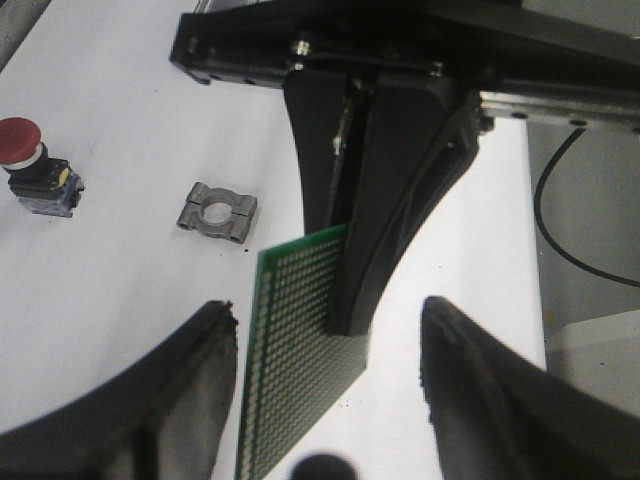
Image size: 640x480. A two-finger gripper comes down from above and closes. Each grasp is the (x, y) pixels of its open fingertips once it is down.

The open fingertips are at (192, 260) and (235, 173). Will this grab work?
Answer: Yes

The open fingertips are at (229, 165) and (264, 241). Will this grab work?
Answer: No

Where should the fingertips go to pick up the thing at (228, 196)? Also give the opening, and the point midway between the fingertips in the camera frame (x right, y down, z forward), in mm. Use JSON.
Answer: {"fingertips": [[204, 250], [233, 183]], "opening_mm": 63, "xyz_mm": [-78, -1, 380]}

